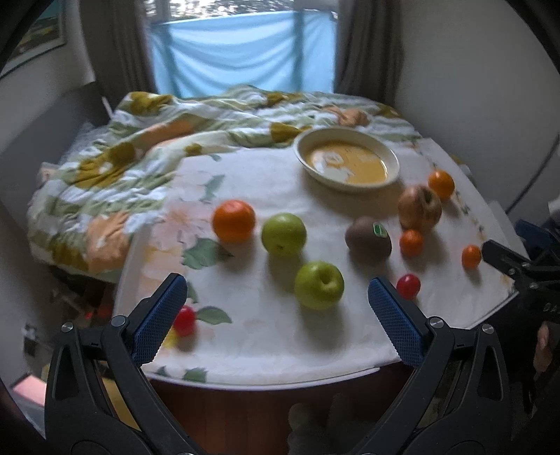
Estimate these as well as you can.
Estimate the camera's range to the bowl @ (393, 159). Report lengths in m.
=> Approximately 0.362 m
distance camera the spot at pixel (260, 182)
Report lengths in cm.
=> Approximately 35.9 cm
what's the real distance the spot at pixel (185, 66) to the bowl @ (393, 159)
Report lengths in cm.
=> Approximately 153.2 cm
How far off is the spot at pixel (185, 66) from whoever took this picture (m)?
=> Approximately 1.172 m
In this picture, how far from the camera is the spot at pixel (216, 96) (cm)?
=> Approximately 114.4 cm
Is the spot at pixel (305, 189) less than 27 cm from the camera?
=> No
